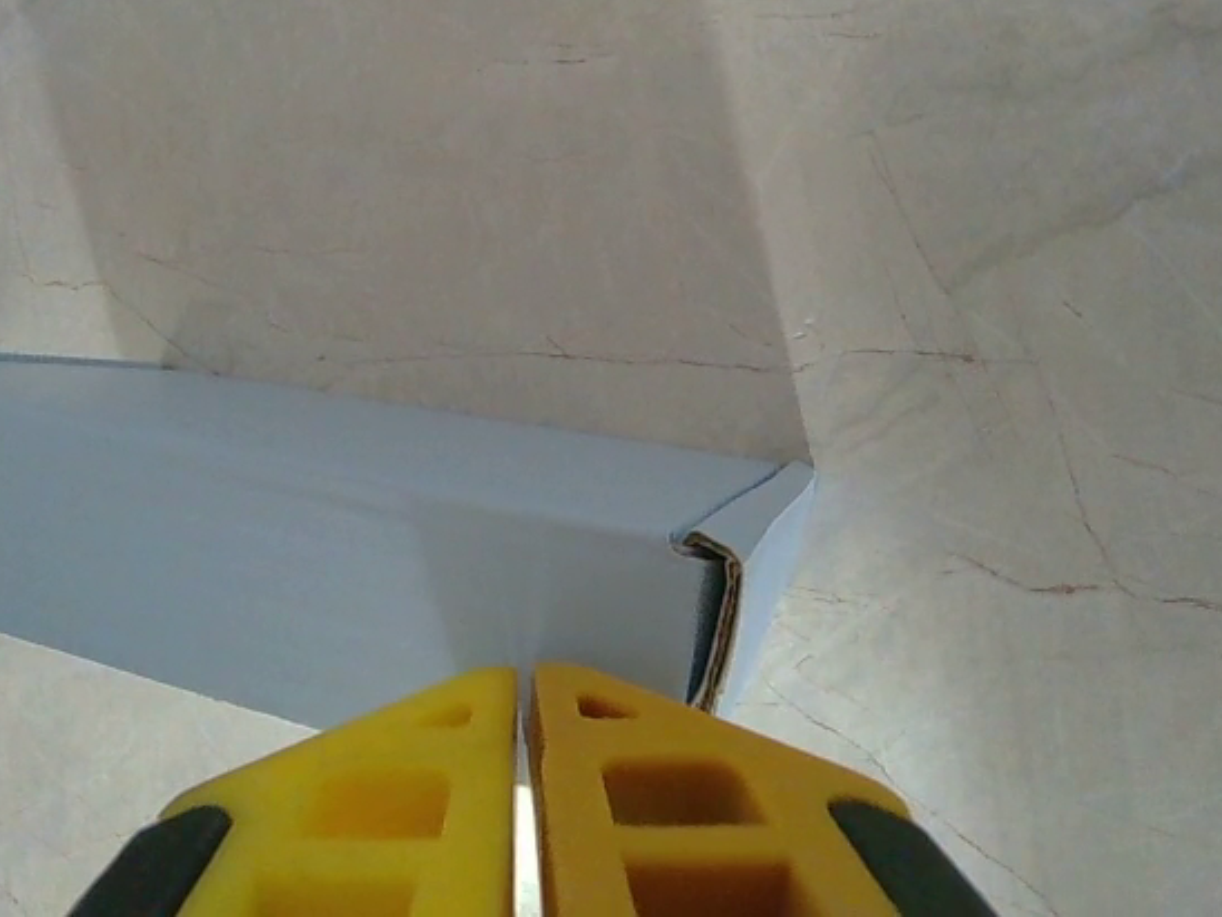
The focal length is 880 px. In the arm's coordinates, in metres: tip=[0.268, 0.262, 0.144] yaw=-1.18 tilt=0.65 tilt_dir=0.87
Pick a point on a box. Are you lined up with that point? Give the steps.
Box: at (295, 554)
Going straight down, the gripper lands at: (701, 580)
Error right in the picture ≈ -0.030 m
Error up in the picture ≈ 0.016 m
Picture right, in the arm's axes = (cos(yaw), sin(yaw)) = (cos(-1.18), sin(-1.18)) = (0.381, -0.925)
Picture up, in the arm's axes = (-sin(yaw), cos(yaw)) = (0.925, 0.381)
Move = error right × picture right + error up × picture up = -0.030 × (0.381, -0.925) + 0.016 × (0.925, 0.381) = (0.003, 0.034) m
Target = tip + move = (0.268, 0.262) + (0.003, 0.034) = (0.271, 0.296) m
Length of the move = √(0.003² + 0.034²) = 0.034 m
Lined up (within 0.02 m)? 0.034 ≥ 0.02, so no
